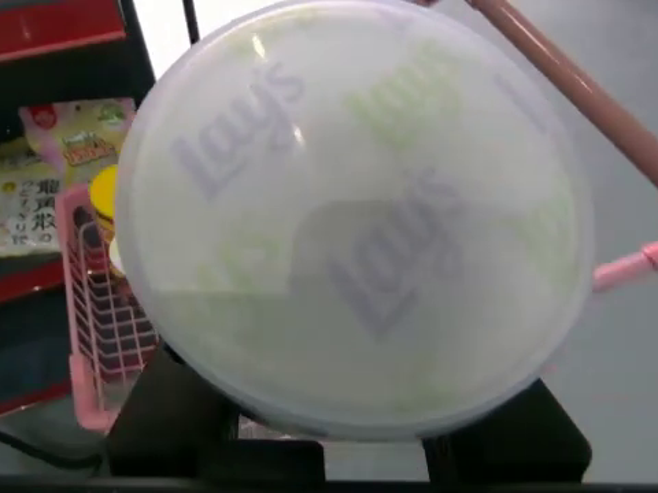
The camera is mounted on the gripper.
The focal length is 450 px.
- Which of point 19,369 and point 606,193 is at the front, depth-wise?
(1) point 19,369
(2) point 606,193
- 1
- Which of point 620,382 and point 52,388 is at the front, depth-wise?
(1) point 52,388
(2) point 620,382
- 1
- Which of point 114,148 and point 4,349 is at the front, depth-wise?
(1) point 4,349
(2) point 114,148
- 2
